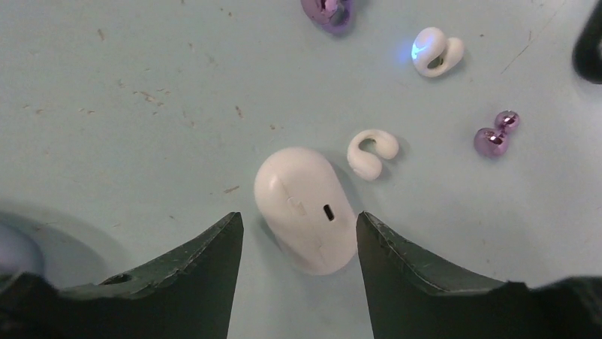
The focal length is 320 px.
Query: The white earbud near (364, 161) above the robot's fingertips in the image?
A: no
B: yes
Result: B: yes
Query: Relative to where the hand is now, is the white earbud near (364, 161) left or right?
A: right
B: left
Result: A: right
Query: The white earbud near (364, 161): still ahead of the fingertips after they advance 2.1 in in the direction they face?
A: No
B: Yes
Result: A: No
